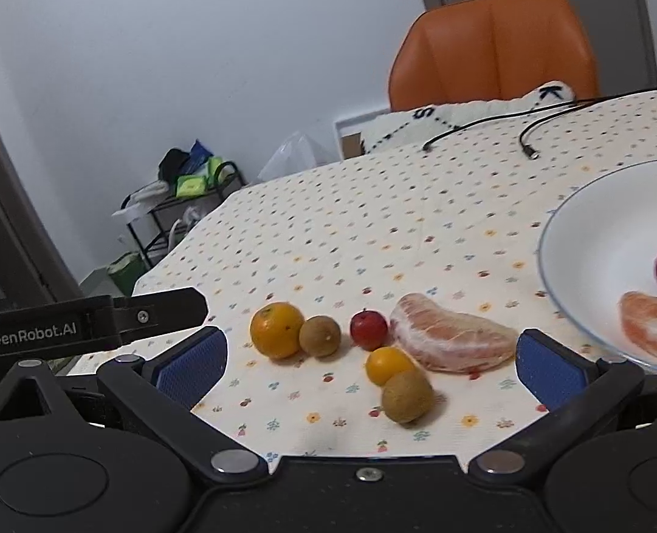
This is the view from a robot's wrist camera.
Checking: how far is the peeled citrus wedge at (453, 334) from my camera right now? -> 23.8 centimetres.
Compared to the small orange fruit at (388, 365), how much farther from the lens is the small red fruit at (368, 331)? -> Approximately 3.9 centimetres.
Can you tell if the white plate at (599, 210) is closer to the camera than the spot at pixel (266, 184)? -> yes
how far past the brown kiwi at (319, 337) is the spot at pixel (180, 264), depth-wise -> 23.4 centimetres, approximately.
